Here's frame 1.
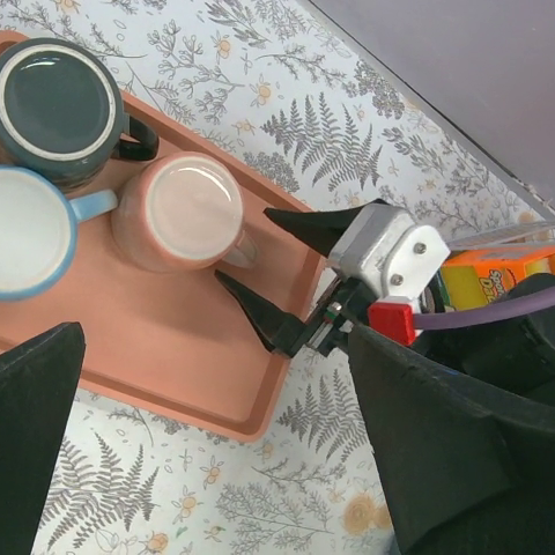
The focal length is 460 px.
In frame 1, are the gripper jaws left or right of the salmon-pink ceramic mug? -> Right
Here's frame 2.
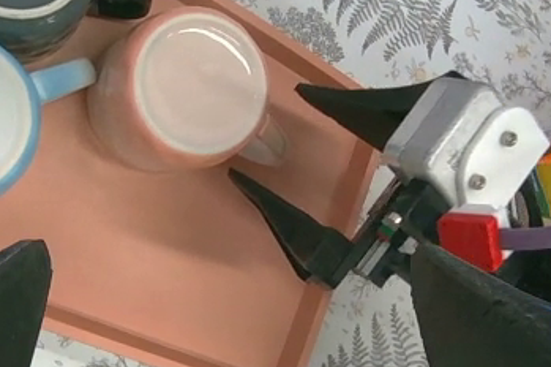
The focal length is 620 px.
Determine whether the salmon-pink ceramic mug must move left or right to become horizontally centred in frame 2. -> Right
